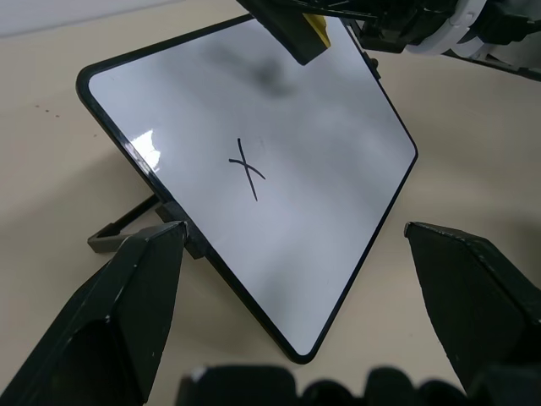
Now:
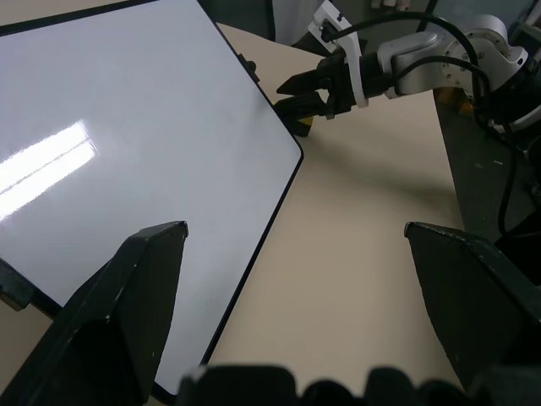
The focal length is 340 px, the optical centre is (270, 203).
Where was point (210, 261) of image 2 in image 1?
[332, 240]
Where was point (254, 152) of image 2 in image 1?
[371, 146]
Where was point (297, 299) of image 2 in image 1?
[407, 287]
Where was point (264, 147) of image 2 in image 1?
[380, 142]
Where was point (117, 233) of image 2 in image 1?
[264, 203]
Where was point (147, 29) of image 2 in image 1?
hidden
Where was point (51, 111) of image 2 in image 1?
[223, 99]
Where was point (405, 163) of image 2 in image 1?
[529, 169]
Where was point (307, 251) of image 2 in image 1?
hidden
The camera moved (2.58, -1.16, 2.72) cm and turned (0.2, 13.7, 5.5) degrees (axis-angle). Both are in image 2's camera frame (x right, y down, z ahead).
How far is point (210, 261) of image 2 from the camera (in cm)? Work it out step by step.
Same point in image 1: (332, 240)
Lens distortion: small
Corrected for the turn = (332, 240) rotated by (-0.2, -13.7, -5.5) degrees = (253, 238)
Shift in x = 253 - 210 = 43 px
Pixels from centre = 253 - 270 = -17 px
Depth = (focal length * move right - pixels from centre * move ahead) / shift = (340 * 2.58 - (-17) * 2.72) / 43 = (877.2 - (-46.24)) / 43 = 923.44 / 43 = 21.5 cm
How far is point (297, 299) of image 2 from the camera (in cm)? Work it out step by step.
Same point in image 1: (407, 287)
Lens distortion: small
Corrected for the turn = (407, 287) rotated by (-0.2, -13.7, -5.5) degrees = (326, 274)
Shift in x = 326 - 297 = 29 px
Pixels from centre = 326 - 270 = 56 px
Depth = (focal length * move right - pixels from centre * move ahead) / shift = (340 * 2.58 - 56 * 2.72) / 29 = (877.2 - 152.32) / 29 = 724.88 / 29 = 25.0 cm
